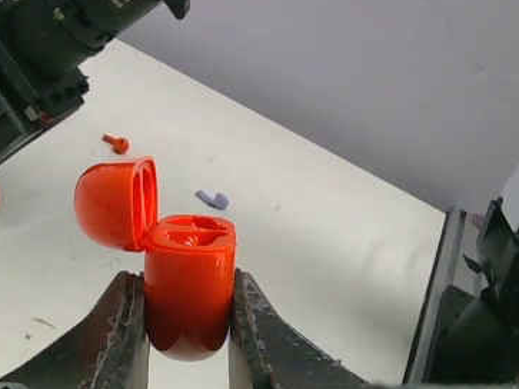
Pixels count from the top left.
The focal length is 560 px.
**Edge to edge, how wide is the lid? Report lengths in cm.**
2.0 cm

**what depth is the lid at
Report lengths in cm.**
12.2 cm

